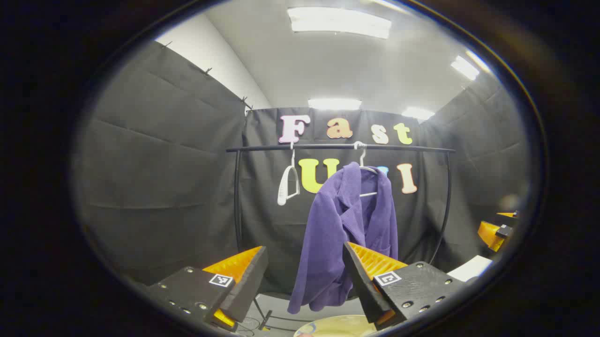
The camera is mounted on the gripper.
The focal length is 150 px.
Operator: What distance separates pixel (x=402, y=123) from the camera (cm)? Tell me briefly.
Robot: Its depth is about 128.1 centimeters.
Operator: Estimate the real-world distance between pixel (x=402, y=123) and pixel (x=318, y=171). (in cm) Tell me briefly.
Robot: That's roughly 114.0 centimeters.
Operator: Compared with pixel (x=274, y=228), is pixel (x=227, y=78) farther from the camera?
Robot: Yes
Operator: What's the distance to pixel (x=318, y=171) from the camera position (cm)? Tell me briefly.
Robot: About 122.2 centimeters from the camera.
